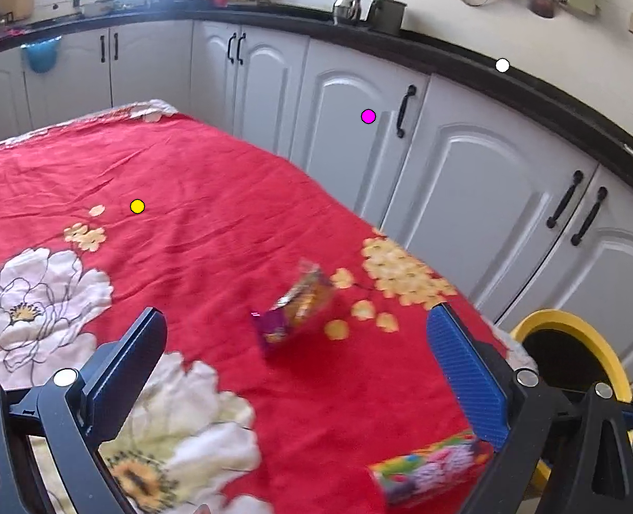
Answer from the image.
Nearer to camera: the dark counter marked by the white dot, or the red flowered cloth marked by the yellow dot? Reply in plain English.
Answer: Weighing the dark counter marked by the white dot against the red flowered cloth marked by the yellow dot for camera distance, the nearer is the red flowered cloth.
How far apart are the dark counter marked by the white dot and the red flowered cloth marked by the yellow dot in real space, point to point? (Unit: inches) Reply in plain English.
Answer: Taking depth into account, the dark counter marked by the white dot and the red flowered cloth marked by the yellow dot are 46.2 inches apart.
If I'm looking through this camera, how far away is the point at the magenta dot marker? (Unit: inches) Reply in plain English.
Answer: Looking through the camera, the point at the magenta dot marker is about 29.0 inches away.
